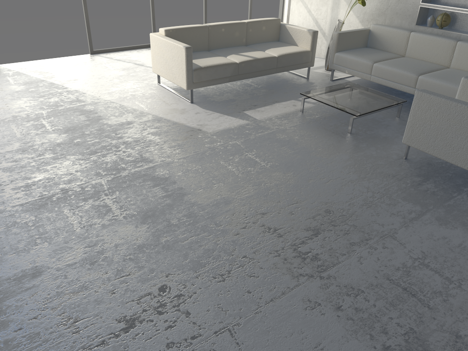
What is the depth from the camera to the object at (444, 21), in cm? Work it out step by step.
Edge pixels: (442, 12), (442, 28)
Physical size across the line of sight ≈ 18.0 cm
Size in pixels = 28 − 12 = 16 px
Focal length ≈ 410 px
Distance = focal length × physical size ÷ size in pixels = 410 × 18.0 ÷ 16 = 461.2 cm
